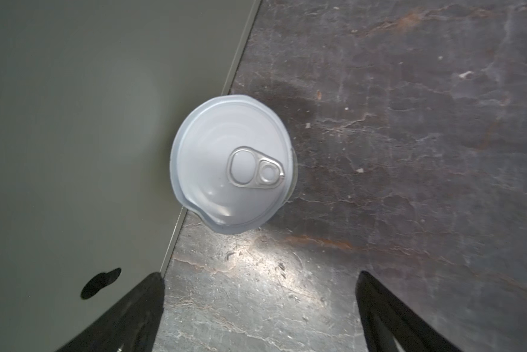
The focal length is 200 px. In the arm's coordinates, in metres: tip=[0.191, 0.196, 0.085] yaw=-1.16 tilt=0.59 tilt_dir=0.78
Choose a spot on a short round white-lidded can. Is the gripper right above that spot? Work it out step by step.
Short round white-lidded can: at (230, 165)
Going straight down, the gripper lands at: (279, 243)
Error right in the picture ≈ -0.019 m
Error up in the picture ≈ 0.055 m
Picture right, in the arm's axes = (cos(yaw), sin(yaw)) = (cos(-1.16), sin(-1.16)) = (0.399, -0.917)
Picture up, in the arm's axes = (-sin(yaw), cos(yaw)) = (0.917, 0.399)
Move = error right × picture right + error up × picture up = -0.019 × (0.399, -0.917) + 0.055 × (0.917, 0.399) = (0.043, 0.039) m
New position = tip + move = (0.191, 0.196) + (0.043, 0.039) = (0.234, 0.235) m
Length of the move = √(0.043² + 0.039²) = 0.058 m
Lined up (within 0.02 m)? 0.058 ≥ 0.02, so no
